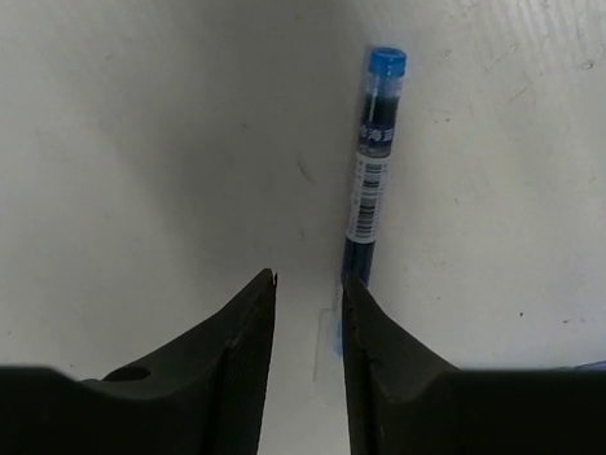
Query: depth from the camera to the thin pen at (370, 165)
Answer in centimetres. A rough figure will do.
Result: 14
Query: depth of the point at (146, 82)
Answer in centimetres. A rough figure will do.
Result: 14
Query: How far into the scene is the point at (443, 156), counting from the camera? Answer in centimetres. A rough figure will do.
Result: 15
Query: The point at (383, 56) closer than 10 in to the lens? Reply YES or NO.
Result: YES
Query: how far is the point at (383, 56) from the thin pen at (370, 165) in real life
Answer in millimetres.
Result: 30
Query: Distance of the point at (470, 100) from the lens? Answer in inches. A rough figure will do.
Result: 5
